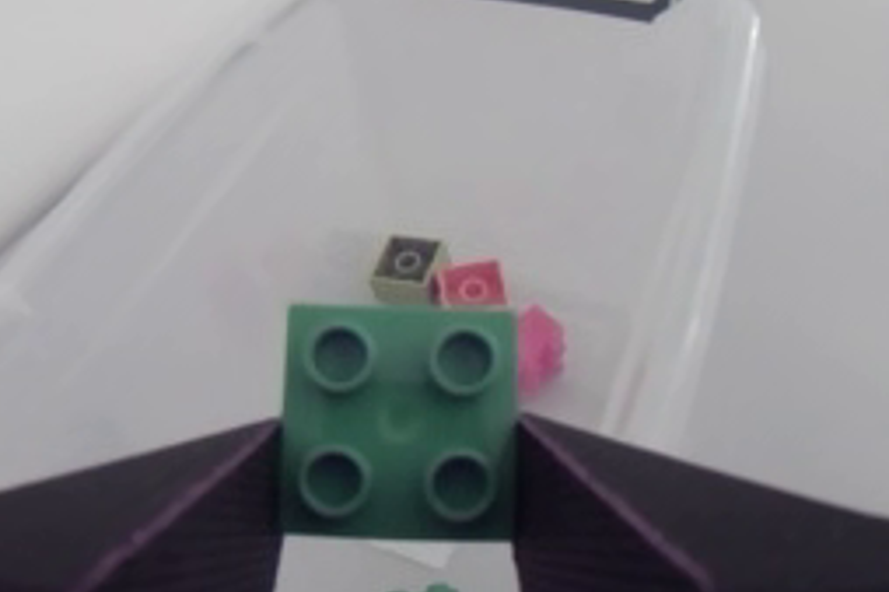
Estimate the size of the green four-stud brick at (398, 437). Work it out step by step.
Physical size ≈ 3.0 cm
Opposite edges: (398, 306), (398, 537)
Size in the image = 537 - 306 = 231 px
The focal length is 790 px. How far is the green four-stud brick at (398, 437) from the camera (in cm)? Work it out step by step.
Distance from the camera = focal length × physical size / size in the image = 790 × 3.0 / 231 = 10.3 cm
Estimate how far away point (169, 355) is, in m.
0.277
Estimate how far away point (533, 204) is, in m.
0.451
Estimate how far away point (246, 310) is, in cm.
31.5
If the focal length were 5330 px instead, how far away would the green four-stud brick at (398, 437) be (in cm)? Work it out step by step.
Distance from the camera = focal length × physical size / size in the image = 5330 × 3.0 / 231 = 69.2 cm
